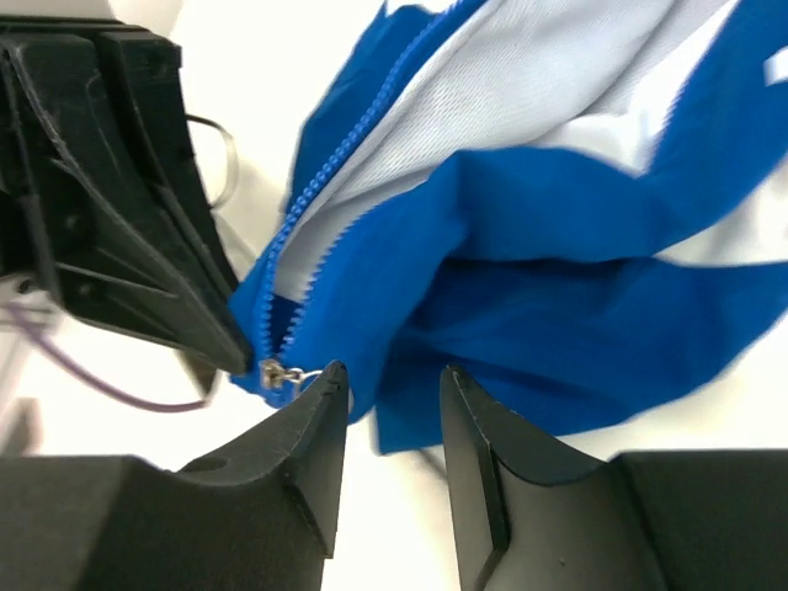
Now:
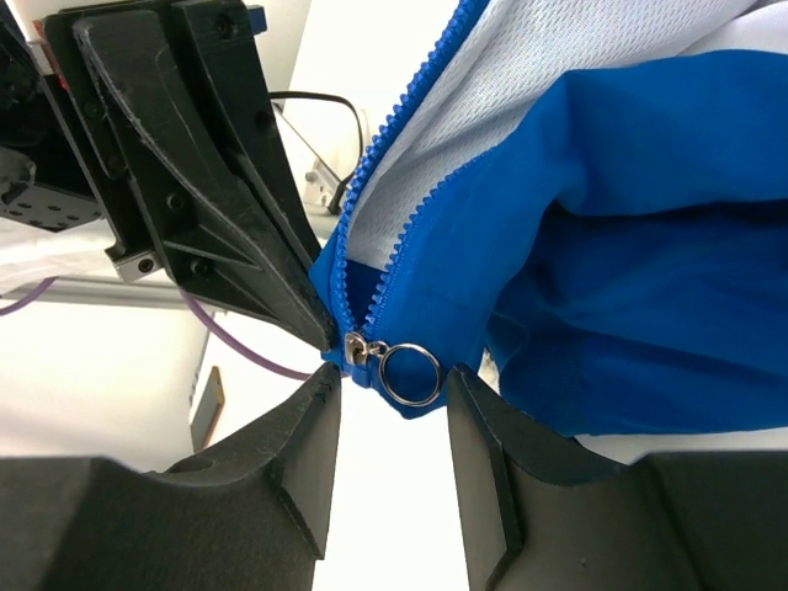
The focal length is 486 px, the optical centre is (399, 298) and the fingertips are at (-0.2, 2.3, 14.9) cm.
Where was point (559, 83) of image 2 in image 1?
[453, 158]
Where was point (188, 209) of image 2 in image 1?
[90, 232]
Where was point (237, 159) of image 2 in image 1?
[158, 189]
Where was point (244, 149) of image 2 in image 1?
[166, 181]
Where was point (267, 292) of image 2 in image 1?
[178, 319]
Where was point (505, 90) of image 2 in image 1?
[410, 159]
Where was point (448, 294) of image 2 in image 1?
[358, 327]
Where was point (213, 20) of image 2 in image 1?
[145, 56]
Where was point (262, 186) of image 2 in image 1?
[184, 218]
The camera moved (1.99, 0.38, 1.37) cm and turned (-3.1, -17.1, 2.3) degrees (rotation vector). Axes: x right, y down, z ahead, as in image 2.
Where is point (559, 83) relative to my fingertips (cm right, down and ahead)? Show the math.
In image 1: (453, 158)
Lens distortion: small
Without the rotation = (453, 158) rotated by (3.1, 17.1, -2.3) degrees = (605, 111)
Disparity in x = 605 − 559 = 46 px
Pixels from centre = 605 − 399 = 206 px
Depth = (focal length × move right − pixels from centre × move ahead) ÷ disparity = (486 × 1.99 − 206 × 1.37) ÷ 46 = (967.14 − 282.22) ÷ 46 = 684.92 ÷ 46 = 14.9 cm
Right of the camera = (x − centre x) × depth ÷ focal length = (559 − 399) × 14.9 ÷ 486 = 4.9 cm
Down from the camera = (y − centre y) × depth ÷ focal length = (83 − 298) × 14.9 ÷ 486 = -6.6 cm
From the fingertips = (right, down, depth) − fingertips = (4.9, -6.6, 14.9) − (-0.2, 2.3, 14.9) = (5.1, -8.9, 0.0) cm
If I closed now, would that point be between the fingertips? no
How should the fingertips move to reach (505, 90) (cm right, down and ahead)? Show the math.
In image 1: (410, 159)
Lens distortion: small
Without the rotation = (410, 159) rotated by (3.1, 17.1, -2.3) degrees = (555, 118)
Disparity in x = 555 − 505 = 50 px
Pixels from centre = 555 − 399 = 156 px
Depth = (focal length × move right − pixels from centre × move ahead) ÷ disparity = (486 × 1.99 − 156 × 1.37) ÷ 50 = (967.14 − 213.72) ÷ 50 = 753.42 ÷ 50 = 15.1 cm
Right of the camera = (x − centre x) × depth ÷ focal length = (505 − 399) × 15.1 ÷ 486 = 3.3 cm
Down from the camera = (y − centre y) × depth ÷ focal length = (90 − 298) × 15.1 ÷ 486 = -6.5 cm
From the fingertips = (right, down, depth) − fingertips = (3.3, -6.5, 15.1) − (-0.2, 2.3, 14.9) = (3.5, -8.8, 0.2) cm
If I closed now, would that point be between the fingertips? no
